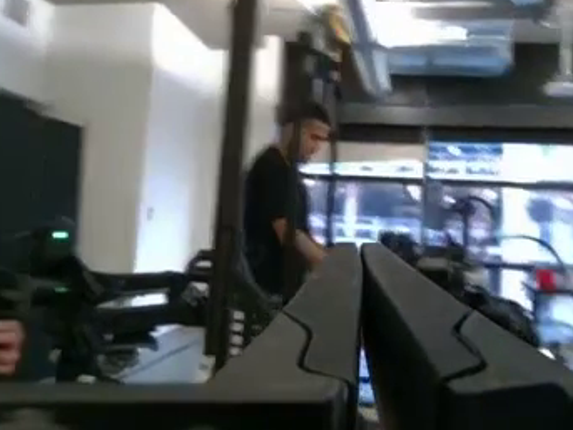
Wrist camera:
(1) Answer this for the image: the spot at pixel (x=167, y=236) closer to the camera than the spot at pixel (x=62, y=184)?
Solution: no
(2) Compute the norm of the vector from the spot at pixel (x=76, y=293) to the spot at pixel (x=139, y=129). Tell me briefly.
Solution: Straight line: 3.26 metres.
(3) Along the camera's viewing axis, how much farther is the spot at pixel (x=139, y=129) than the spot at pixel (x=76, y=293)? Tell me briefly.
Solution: 3.09 metres.
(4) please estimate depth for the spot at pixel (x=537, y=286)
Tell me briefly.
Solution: About 4.29 metres.
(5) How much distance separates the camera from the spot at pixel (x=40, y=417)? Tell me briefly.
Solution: Roughly 0.04 metres.
